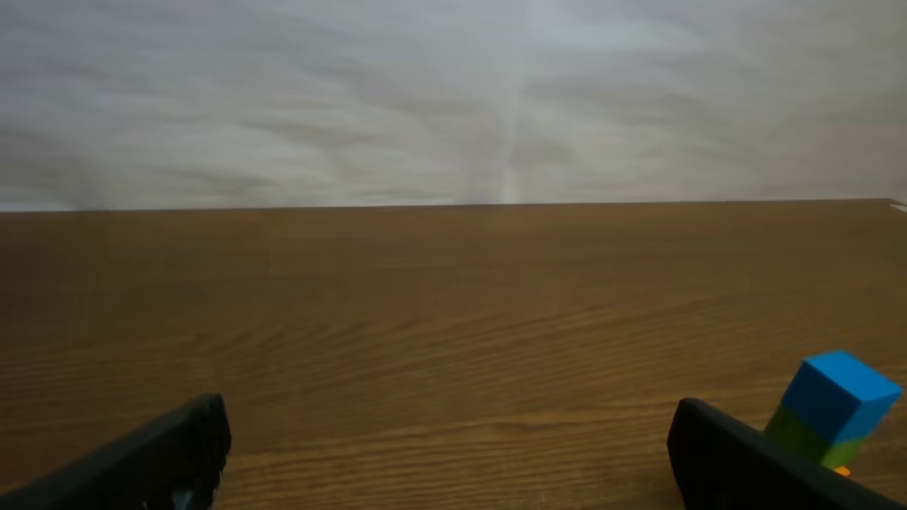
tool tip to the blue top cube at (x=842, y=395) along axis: 4.1 in.
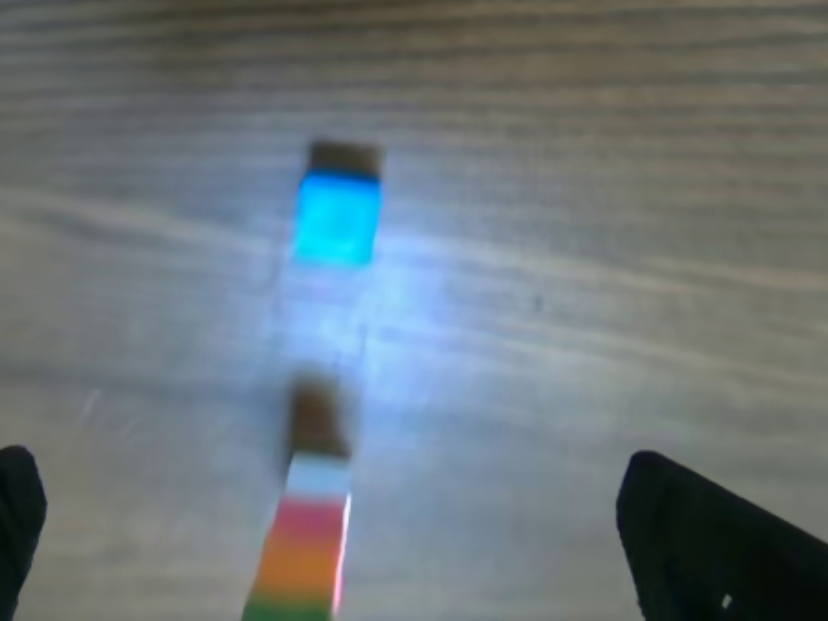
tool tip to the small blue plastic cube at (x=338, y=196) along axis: 4.8 in.
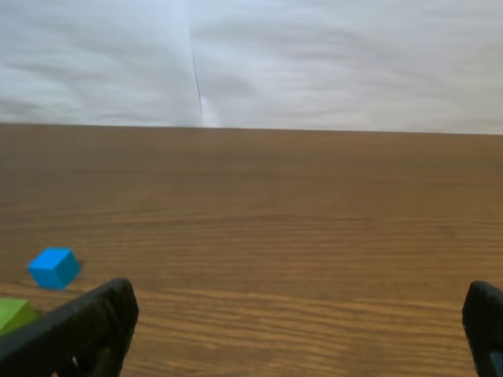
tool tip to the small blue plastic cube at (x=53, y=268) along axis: 6.4 in.
